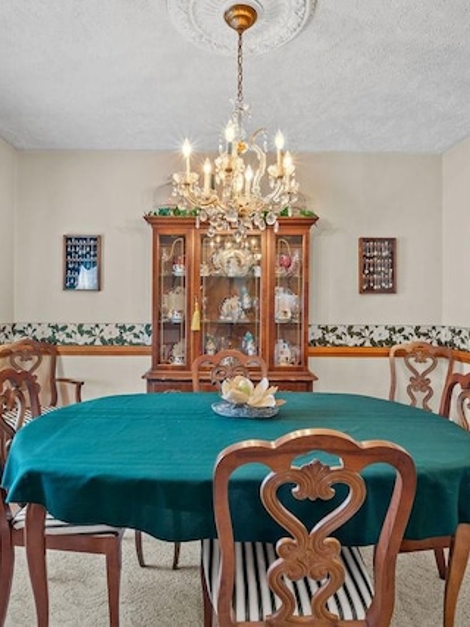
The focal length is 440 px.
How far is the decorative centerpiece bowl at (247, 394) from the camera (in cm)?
197.2
